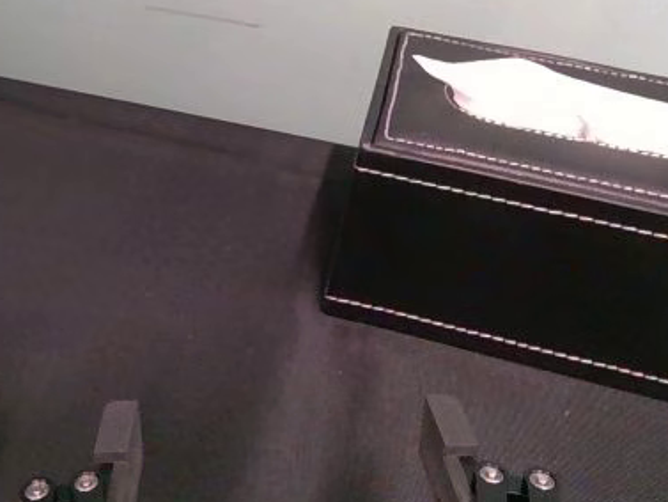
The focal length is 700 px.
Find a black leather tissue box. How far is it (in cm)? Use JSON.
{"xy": [629, 270], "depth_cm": 27.1}
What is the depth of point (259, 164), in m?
0.425
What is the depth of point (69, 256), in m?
0.349
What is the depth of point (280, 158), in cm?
43.0
